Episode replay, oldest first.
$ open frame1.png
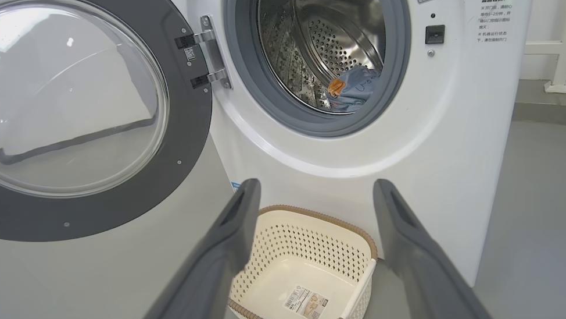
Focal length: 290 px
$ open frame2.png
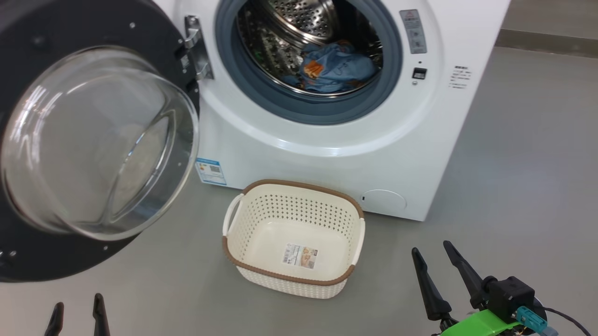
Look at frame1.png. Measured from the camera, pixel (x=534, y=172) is 67.7 centimeters away.
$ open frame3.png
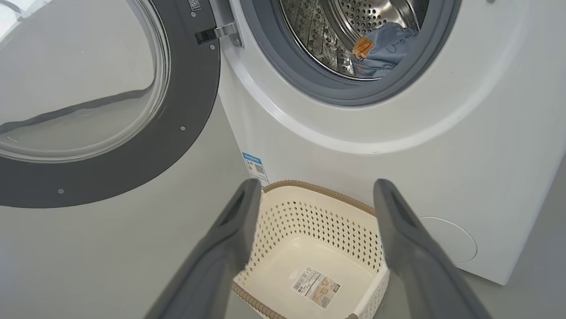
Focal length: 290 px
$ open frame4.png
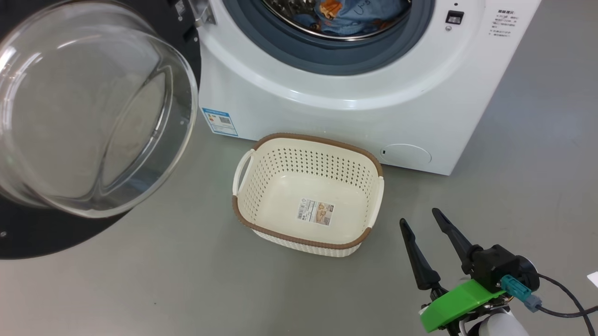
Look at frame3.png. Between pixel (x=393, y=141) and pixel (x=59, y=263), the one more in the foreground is pixel (x=393, y=141).
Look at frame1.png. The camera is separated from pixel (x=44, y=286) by 78.2 centimeters.
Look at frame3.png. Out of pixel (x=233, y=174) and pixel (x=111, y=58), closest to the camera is pixel (x=111, y=58).
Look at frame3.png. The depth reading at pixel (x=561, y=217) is 48.0 centimeters.
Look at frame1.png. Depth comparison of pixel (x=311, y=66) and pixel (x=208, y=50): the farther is pixel (x=311, y=66).
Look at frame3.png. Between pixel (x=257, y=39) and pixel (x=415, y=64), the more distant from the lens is pixel (x=257, y=39).
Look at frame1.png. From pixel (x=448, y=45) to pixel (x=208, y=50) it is 39.5 centimeters.
